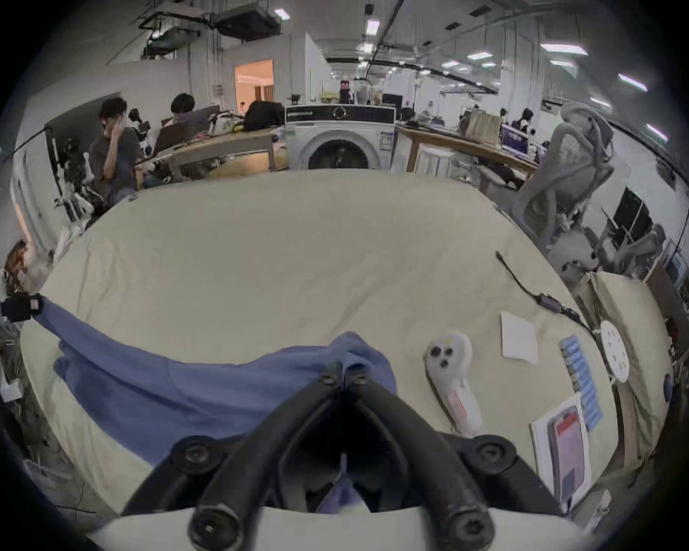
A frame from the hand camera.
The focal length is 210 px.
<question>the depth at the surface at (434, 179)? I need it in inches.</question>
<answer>31.6 in.</answer>
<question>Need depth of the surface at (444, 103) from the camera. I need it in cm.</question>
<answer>486.5 cm.</answer>
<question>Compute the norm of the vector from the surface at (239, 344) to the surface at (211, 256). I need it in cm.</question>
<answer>23.3 cm.</answer>
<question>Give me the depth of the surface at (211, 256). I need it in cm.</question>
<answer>39.0 cm.</answer>
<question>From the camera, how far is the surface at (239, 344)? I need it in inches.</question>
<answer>10.2 in.</answer>
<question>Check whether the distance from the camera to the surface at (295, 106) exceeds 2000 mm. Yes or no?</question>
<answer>No.</answer>
